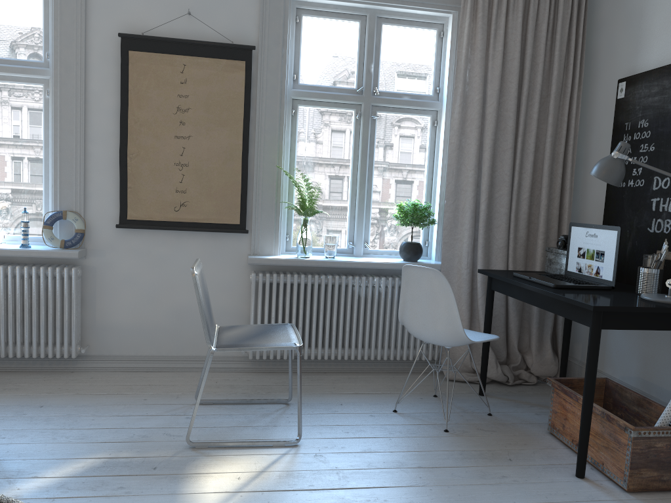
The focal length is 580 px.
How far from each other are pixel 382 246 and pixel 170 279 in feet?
4.62

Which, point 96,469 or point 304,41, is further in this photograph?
point 304,41

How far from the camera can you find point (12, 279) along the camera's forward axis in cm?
335

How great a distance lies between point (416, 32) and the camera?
12.6 ft

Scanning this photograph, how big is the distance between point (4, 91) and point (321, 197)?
2006 millimetres

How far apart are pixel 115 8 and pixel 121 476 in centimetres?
262

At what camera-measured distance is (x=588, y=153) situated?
12.3ft

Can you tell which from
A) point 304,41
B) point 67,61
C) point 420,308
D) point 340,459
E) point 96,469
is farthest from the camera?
point 304,41

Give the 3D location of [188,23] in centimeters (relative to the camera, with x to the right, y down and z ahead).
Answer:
(-88, -136, 350)

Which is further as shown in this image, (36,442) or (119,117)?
(119,117)

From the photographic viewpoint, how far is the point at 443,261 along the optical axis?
3702 millimetres

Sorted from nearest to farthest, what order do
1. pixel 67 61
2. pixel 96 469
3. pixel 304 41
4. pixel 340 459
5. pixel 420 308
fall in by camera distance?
pixel 96 469 < pixel 340 459 < pixel 420 308 < pixel 67 61 < pixel 304 41

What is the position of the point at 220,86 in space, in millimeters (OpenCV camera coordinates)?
(-692, -992, 3525)

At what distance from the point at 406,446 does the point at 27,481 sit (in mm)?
1585

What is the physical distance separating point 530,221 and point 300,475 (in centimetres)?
229

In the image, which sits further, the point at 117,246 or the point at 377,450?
the point at 117,246

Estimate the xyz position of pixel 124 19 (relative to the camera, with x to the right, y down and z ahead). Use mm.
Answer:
(-1236, -1362, 3439)

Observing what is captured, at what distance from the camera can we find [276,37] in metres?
3.57

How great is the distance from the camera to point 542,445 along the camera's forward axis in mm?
2798

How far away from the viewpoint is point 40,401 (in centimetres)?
303

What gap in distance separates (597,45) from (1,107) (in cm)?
369

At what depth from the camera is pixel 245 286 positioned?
3.71m

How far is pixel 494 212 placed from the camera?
3.68m
